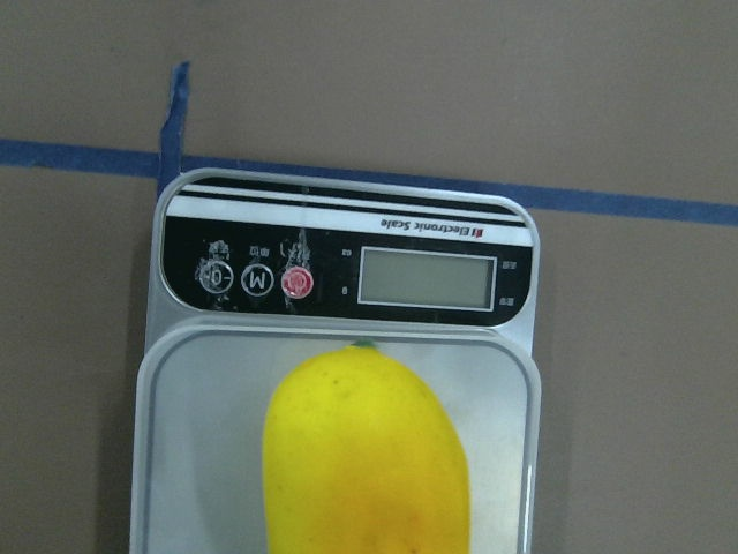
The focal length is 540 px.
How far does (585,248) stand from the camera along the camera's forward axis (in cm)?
23.9

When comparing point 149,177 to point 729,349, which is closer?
point 149,177

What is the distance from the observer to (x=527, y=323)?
0.215 metres

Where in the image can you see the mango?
[363,463]

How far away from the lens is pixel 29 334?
205 mm

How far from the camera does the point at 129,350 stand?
0.684ft

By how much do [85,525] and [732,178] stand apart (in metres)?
0.320

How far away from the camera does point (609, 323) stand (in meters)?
0.241

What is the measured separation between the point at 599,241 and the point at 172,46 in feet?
0.648

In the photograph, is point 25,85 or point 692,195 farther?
point 692,195

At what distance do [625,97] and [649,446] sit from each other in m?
0.160

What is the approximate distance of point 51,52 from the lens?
0.204 metres

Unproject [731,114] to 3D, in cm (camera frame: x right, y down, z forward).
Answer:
(17.1, -7.8, 25.1)

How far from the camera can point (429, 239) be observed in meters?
0.206

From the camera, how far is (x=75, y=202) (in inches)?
8.12

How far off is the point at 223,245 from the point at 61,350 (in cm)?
7.8

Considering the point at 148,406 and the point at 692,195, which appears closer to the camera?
the point at 148,406

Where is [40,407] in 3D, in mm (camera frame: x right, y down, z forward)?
(-127, 50, 206)
